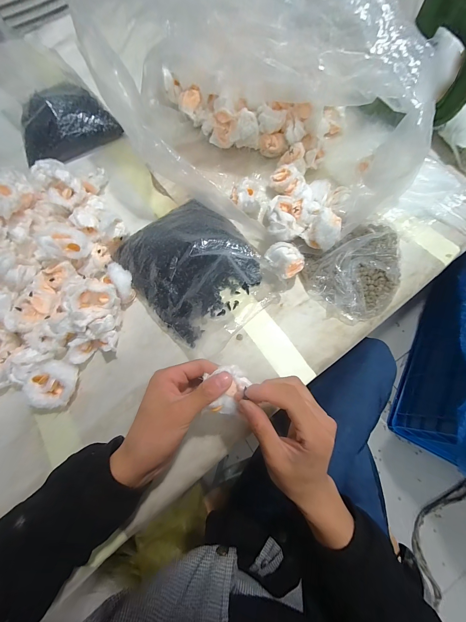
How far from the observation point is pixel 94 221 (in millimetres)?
432

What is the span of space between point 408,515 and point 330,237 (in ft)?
3.425

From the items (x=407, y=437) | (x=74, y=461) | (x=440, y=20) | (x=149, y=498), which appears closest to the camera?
(x=74, y=461)

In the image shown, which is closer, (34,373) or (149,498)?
(149,498)

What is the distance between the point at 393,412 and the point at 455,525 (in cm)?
37.8

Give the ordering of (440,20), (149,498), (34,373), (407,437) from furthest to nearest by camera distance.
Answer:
(407,437), (440,20), (34,373), (149,498)

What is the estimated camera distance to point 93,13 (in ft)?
1.168

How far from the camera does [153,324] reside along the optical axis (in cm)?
39.5

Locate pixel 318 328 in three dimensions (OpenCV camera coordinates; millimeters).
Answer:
(127, 26, 381)

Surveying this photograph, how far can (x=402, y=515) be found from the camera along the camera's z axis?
2.850ft

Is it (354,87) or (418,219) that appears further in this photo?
(418,219)

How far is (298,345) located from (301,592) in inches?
11.99

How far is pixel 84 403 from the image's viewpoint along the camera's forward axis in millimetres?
357

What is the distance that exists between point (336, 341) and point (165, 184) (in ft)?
1.383

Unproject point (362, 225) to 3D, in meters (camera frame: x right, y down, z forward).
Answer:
(0.207, -0.136, 0.408)

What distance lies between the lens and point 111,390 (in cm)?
36.5

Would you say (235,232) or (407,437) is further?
(407,437)

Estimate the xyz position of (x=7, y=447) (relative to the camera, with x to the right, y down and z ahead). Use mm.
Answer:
(-299, 182, 340)

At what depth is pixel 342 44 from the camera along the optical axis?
0.372 meters

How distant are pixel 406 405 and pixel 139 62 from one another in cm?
119.3

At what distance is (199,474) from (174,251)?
0.305 meters

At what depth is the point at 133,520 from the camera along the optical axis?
1.002ft

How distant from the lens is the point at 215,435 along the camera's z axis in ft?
1.102
